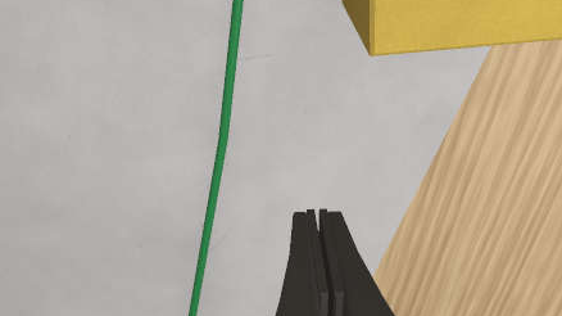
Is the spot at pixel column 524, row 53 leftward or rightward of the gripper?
Right.
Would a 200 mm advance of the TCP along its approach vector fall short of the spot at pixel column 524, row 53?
No.
